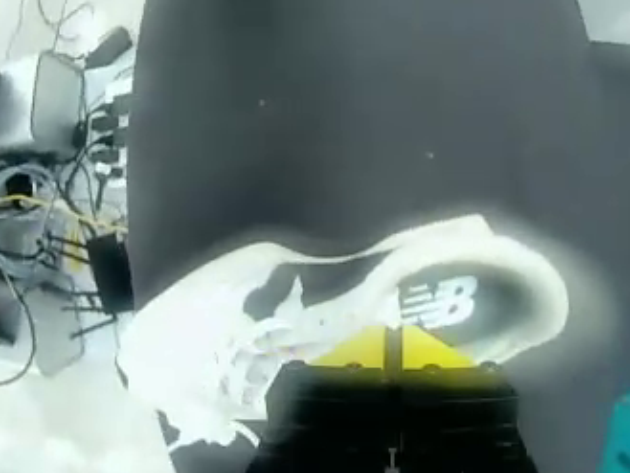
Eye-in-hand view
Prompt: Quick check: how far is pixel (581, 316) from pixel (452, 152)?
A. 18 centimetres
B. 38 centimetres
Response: A. 18 centimetres

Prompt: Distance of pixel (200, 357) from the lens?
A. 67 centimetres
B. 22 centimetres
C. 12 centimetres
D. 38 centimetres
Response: B. 22 centimetres

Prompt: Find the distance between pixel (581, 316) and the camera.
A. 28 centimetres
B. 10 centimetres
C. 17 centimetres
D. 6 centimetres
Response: A. 28 centimetres

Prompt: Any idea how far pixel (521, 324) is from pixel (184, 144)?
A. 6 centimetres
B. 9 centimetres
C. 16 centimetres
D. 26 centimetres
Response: D. 26 centimetres

